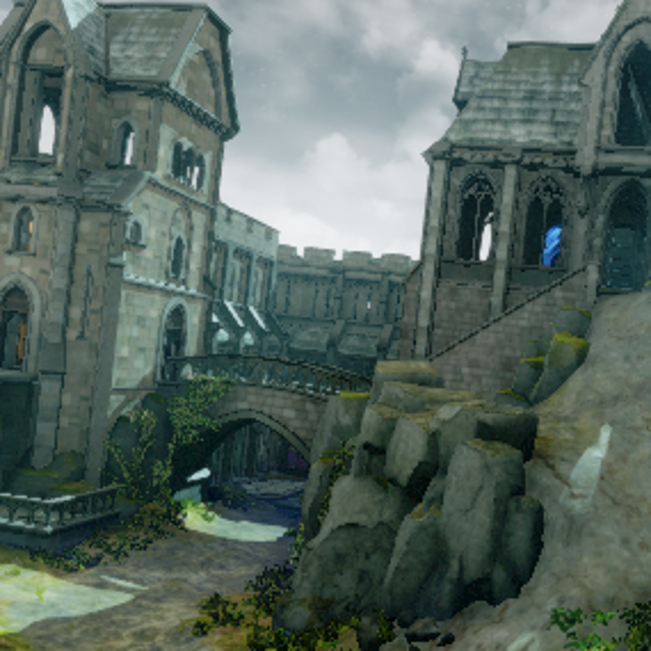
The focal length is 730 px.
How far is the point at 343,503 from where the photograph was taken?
21854 mm

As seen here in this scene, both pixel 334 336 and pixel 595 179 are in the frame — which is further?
pixel 334 336

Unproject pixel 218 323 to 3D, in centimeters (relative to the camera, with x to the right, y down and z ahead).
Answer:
(-556, -8, 4226)

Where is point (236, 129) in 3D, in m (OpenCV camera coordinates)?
(-4.21, -10.07, 39.63)

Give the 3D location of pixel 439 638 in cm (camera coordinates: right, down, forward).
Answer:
(273, 736, 1667)

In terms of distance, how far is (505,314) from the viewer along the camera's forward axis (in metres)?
30.6

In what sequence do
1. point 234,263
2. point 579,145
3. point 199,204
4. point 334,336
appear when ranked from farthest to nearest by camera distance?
point 334,336
point 234,263
point 199,204
point 579,145

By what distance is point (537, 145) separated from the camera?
108 feet

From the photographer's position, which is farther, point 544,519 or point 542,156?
point 542,156

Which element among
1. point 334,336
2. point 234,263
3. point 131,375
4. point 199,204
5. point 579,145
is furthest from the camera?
point 334,336

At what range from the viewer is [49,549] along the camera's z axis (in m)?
27.4

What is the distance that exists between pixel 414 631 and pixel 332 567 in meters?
4.69

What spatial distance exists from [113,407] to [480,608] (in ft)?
66.7

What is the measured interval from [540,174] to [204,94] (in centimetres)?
1673

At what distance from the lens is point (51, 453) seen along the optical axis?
106ft

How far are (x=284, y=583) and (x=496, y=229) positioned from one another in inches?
715

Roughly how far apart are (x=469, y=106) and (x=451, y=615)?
1005 inches

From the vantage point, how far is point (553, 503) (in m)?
18.2

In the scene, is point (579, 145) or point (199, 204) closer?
point (579, 145)

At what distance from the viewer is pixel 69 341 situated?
33263mm

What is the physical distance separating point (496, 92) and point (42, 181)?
20.6 m

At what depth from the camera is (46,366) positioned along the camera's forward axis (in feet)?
105

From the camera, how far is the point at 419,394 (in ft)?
75.7
